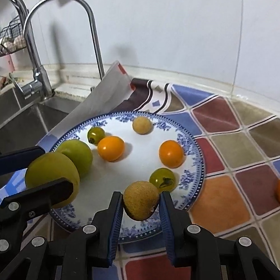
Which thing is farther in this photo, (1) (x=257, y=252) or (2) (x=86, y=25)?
(2) (x=86, y=25)

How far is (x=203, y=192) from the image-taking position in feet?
0.622

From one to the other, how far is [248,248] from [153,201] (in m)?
0.070

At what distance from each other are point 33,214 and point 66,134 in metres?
0.198

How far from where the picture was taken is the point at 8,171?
123mm

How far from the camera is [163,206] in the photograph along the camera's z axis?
103 millimetres

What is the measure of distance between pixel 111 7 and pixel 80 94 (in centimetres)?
23.8

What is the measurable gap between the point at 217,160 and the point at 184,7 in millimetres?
259

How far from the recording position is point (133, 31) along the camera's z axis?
311 mm

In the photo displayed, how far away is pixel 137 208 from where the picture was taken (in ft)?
0.362

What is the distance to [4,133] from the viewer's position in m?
0.378

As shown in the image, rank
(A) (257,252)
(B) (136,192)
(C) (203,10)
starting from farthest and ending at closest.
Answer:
(C) (203,10) > (B) (136,192) > (A) (257,252)

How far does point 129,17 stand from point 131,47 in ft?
0.227

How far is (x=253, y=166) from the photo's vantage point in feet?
0.685

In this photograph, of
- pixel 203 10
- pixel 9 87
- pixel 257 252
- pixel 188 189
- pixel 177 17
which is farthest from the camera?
pixel 9 87

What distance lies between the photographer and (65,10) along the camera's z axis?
353mm

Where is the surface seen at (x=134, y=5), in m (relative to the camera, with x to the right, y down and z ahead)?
(-0.011, -0.268, 0.269)

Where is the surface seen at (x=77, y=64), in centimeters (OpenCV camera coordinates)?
(-18.6, -22.9, 46.3)

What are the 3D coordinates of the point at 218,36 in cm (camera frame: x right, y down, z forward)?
(13.0, -17.6, 23.3)

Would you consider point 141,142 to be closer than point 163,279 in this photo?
No

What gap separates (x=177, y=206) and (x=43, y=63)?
68.1 centimetres

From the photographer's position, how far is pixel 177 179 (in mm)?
199

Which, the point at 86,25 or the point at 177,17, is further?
the point at 86,25
